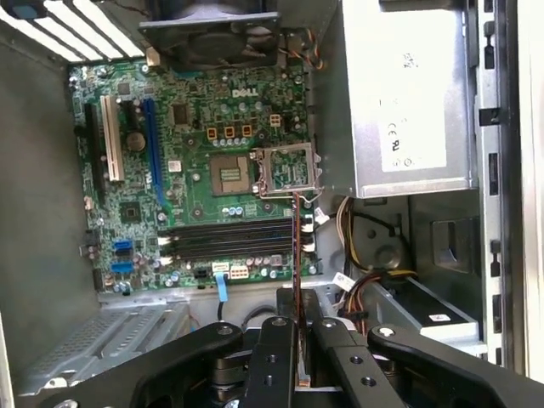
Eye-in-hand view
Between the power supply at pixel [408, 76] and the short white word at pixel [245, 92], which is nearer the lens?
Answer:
power supply
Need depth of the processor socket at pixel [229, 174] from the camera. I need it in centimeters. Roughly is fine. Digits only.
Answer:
36
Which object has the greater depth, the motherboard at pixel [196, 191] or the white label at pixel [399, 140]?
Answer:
motherboard
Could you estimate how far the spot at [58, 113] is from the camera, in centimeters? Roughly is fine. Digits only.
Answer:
33
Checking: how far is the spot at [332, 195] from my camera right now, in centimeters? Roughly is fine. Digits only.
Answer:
37
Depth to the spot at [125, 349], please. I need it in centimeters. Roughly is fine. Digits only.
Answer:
27
